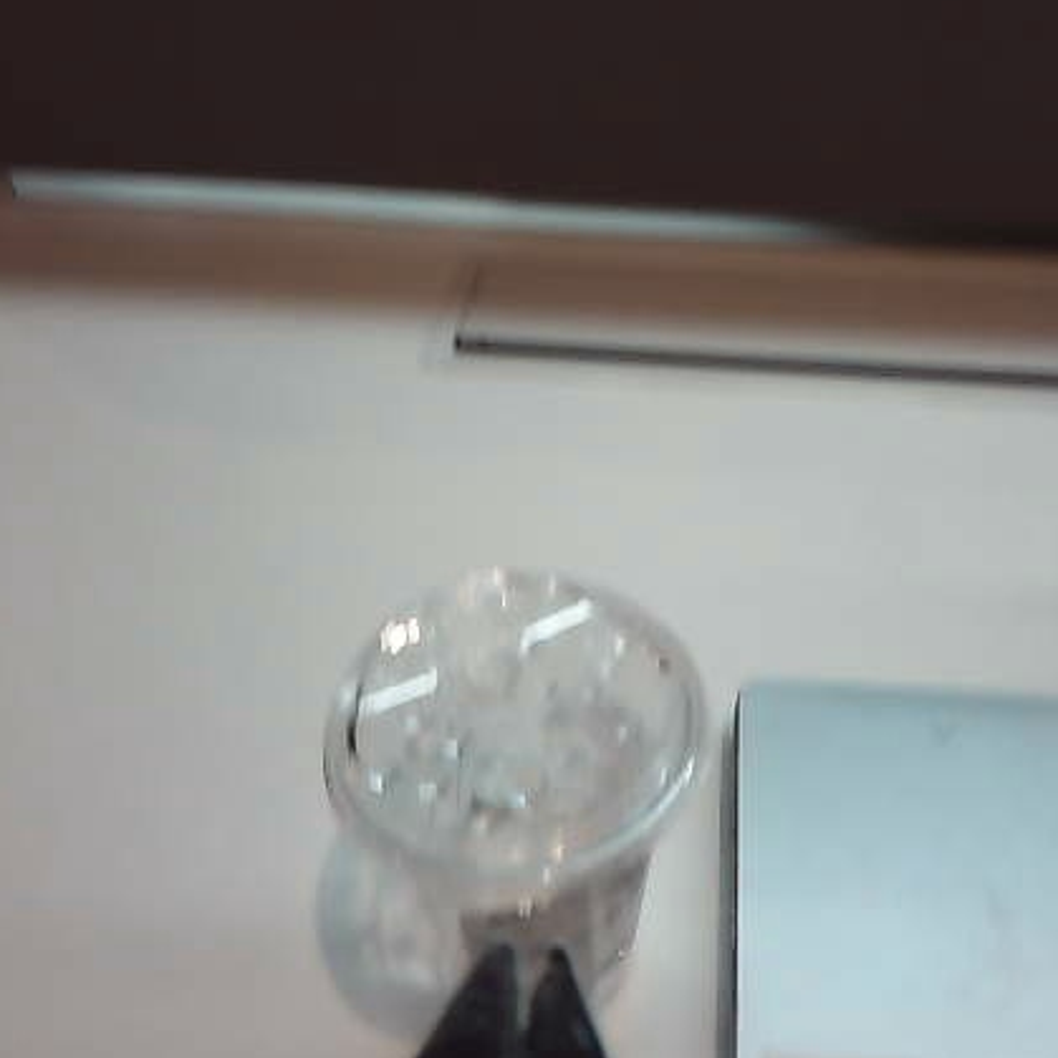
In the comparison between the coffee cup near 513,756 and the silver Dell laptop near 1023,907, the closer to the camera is the coffee cup.
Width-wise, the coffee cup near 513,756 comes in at 9 cm.
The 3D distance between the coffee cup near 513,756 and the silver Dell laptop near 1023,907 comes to 17 cm.
